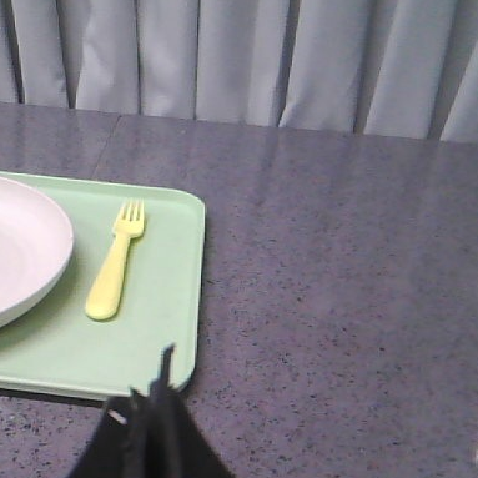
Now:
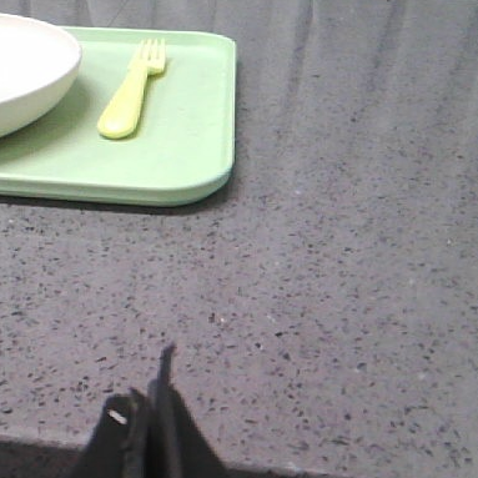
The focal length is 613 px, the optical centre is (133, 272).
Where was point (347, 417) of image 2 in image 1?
out of view
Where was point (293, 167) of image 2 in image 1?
[245, 357]
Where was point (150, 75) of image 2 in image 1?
[131, 239]
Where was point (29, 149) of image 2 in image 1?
[26, 330]
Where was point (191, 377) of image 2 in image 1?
out of view
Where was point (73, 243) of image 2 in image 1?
[62, 445]
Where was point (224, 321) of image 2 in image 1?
out of view
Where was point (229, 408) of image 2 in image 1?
out of view
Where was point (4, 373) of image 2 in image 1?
out of view
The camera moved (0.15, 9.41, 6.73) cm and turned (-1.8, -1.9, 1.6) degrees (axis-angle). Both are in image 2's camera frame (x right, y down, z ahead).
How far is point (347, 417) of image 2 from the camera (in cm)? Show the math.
Same point in image 1: out of view, so can't triangulate
Depth by eye ≈ 18.4 cm
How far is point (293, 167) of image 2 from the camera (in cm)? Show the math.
Same point in image 1: (245, 357)
Lens distortion: small
Without the rotation = (245, 357) rotated by (1.8, 1.9, -1.6) degrees = (268, 335)
Disparity in y = 335 - 167 = 168 px
Pixels from centre = 335 - 272 = 63 px
Depth = (focal length · move down - pixels from centre · move ahead) / disparity = (613 · 9.41 - 63 · 6.73) / 168 = (5768.33 - 423.99) / 168 = 5344.34 / 168 = 31.8 cm
